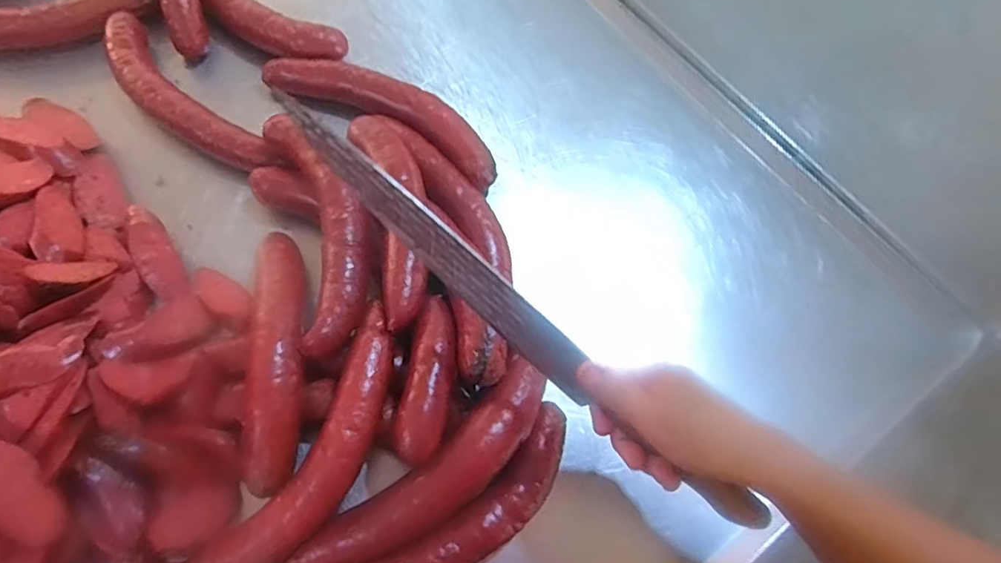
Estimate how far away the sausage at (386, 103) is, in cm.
57.1
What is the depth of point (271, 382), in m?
0.421
